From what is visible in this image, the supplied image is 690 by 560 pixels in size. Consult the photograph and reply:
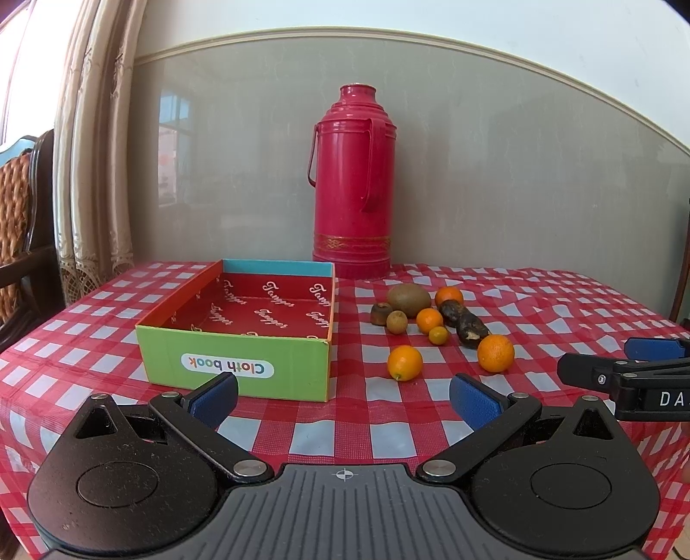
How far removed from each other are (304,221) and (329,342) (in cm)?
50.0

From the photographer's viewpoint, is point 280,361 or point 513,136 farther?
point 513,136

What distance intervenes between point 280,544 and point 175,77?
0.865 metres

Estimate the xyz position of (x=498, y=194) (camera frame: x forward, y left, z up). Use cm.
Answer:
(66.7, -36.3, 24.1)

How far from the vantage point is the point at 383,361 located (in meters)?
0.316

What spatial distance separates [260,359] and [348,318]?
194mm

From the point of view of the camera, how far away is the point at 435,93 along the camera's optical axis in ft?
1.942

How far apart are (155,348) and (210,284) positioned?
0.603 feet

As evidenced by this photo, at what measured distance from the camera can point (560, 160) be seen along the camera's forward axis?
0.632 metres

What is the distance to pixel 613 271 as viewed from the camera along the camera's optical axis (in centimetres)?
72.4

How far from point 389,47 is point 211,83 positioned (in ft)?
1.349

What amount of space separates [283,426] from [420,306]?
0.252 metres

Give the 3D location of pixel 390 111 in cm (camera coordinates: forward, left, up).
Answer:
(60.8, -10.0, 40.3)

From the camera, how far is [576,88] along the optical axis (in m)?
0.557

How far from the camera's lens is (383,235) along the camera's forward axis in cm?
56.4

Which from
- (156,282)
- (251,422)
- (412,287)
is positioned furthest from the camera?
(156,282)

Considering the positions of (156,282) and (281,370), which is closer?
(281,370)

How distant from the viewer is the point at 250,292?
1.500 ft

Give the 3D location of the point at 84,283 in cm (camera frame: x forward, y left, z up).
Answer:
(54.4, 57.9, 3.1)

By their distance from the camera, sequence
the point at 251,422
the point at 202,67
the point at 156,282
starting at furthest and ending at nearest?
the point at 202,67 > the point at 156,282 > the point at 251,422

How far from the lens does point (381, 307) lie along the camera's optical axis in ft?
1.284

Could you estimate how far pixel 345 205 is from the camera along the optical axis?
527 mm

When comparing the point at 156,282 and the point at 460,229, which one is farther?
the point at 460,229
